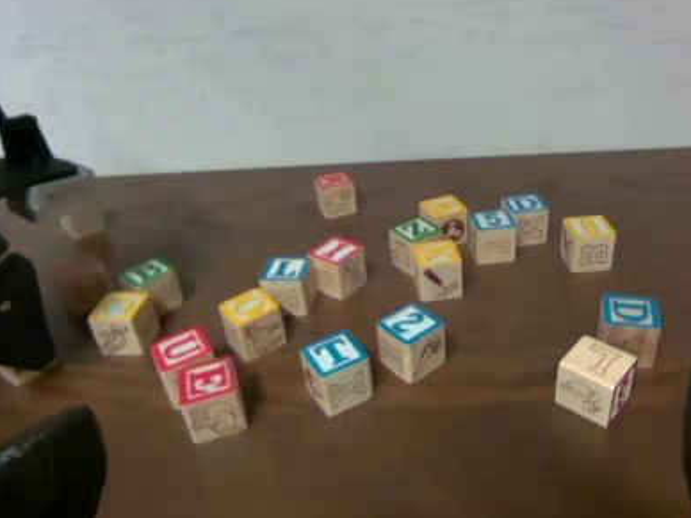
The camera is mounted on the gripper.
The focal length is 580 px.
If one arm comes in from the left edge of the photo and another from the right, which arm is nearer to the blue-numbered wooden cube at (631, 312), right or left?
Right.
A person stands opposite the camera, facing it. Is 'reach right from the pale yellow-faced wooden cube at (250, 312)' the right advice for getting the blue-numbered wooden cube at (631, 312)?
No.
For 'the gripper does not have the pale yellow-faced wooden cube at (250, 312) on its ___ side' to be inaccurate in the camera view, which word goes in the blank, left or right?
Left.
